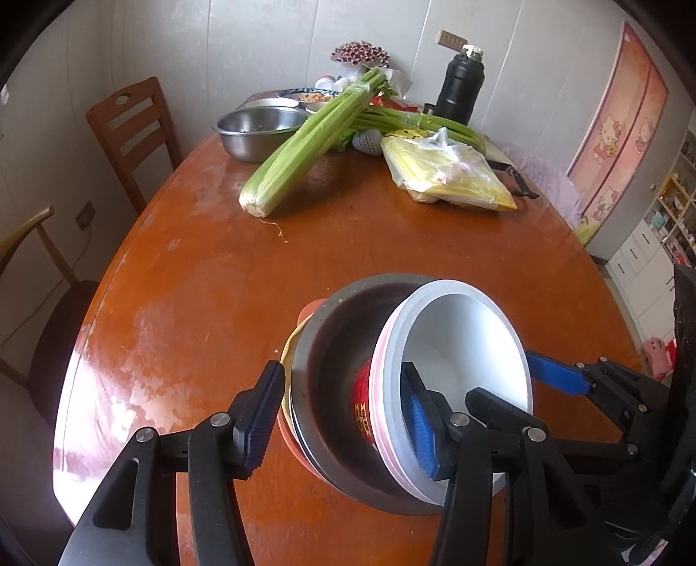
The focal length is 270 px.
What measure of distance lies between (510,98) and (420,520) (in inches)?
56.77

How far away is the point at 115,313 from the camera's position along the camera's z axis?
0.196 m

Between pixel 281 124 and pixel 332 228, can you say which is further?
pixel 281 124

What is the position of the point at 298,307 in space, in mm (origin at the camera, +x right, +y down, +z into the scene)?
(-39, 8, 233)

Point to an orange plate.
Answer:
(310, 309)

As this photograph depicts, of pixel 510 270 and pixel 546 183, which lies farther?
pixel 546 183

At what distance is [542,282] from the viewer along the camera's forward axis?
0.312 metres

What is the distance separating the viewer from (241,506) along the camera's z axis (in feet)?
0.432

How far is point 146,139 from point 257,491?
3.672 feet

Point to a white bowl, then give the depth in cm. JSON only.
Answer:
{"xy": [461, 340], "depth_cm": 14.8}

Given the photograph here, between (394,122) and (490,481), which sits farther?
(394,122)

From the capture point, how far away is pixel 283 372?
0.117m

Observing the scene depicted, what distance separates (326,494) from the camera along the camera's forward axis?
0.481 ft

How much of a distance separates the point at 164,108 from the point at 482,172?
3.788ft

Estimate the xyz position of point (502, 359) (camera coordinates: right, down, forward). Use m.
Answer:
(0.093, 0.036, 0.134)

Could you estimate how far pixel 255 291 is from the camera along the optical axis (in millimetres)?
237

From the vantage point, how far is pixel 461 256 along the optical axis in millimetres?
309

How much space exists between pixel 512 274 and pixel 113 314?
0.472 meters

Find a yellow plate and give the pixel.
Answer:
(290, 346)

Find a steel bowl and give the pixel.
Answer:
[335, 370]

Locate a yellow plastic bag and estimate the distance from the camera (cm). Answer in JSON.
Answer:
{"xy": [448, 174], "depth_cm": 31.4}

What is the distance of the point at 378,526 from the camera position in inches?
5.32

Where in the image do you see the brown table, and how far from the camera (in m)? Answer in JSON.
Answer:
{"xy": [370, 244], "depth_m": 0.294}
